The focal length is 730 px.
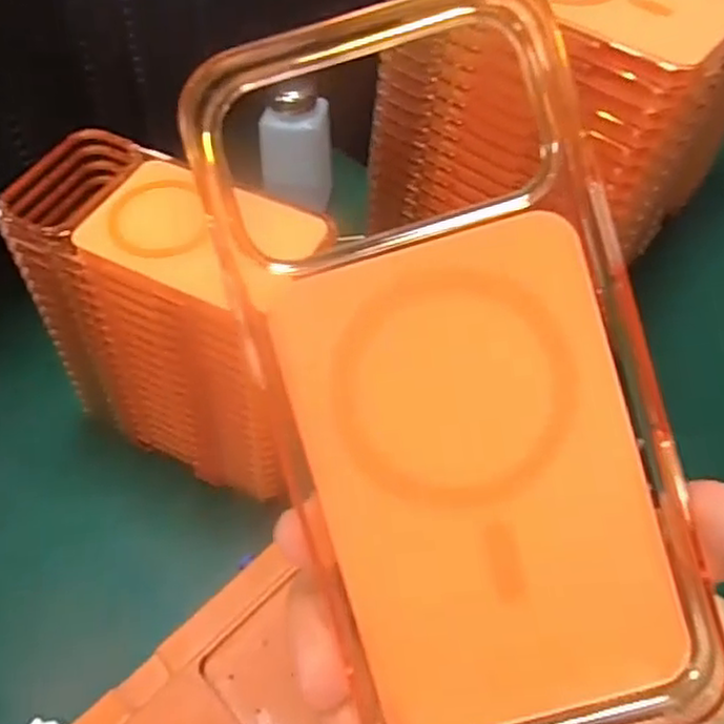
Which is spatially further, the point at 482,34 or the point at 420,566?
the point at 482,34

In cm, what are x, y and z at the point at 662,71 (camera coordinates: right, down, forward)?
(13.0, -12.7, 31.3)

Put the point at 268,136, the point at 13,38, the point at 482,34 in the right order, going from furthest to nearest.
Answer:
the point at 268,136
the point at 13,38
the point at 482,34

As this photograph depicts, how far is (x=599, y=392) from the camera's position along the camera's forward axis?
167 millimetres

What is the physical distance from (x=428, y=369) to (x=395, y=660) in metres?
0.067

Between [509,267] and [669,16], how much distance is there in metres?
0.233

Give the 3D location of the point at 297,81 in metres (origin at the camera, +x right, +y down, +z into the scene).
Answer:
(-0.054, -0.234, 0.582)

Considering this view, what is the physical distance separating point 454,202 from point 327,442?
299 mm

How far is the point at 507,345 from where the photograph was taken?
166 mm

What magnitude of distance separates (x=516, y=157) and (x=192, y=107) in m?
0.275

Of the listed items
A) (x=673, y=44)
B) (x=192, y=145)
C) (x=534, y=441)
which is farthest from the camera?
(x=673, y=44)

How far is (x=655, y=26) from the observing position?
1.051ft

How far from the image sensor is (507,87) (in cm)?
36.4

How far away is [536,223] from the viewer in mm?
160

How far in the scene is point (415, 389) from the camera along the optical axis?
167 millimetres

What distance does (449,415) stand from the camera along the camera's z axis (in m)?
0.169

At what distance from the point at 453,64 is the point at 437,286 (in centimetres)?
25.7

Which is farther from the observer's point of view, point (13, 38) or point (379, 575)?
point (13, 38)

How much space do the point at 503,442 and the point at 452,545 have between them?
0.026m

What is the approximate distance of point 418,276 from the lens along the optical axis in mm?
163

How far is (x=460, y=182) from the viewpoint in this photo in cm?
42.3

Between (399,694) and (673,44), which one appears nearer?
(399,694)

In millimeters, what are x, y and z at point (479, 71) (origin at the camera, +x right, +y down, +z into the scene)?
(60, -151, 367)
